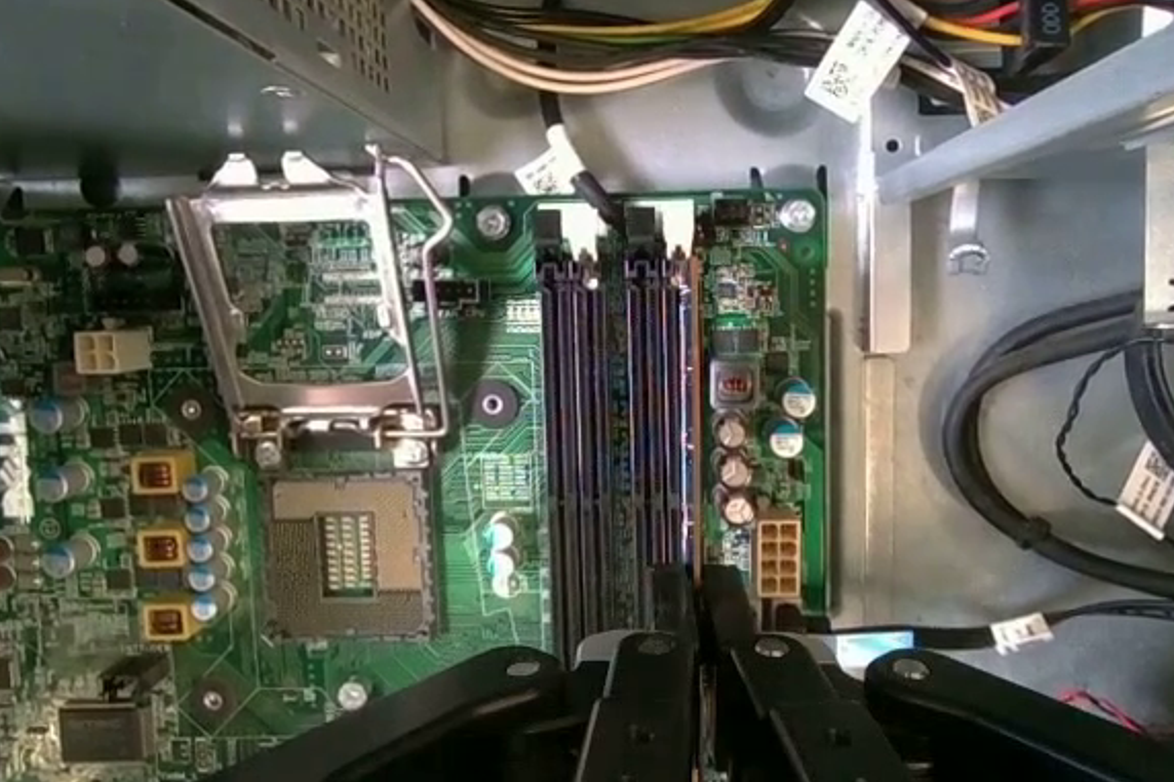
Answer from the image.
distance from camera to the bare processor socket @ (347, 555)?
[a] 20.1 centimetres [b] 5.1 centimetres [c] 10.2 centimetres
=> [a] 20.1 centimetres
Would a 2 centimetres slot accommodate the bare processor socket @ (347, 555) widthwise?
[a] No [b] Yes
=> [a] No
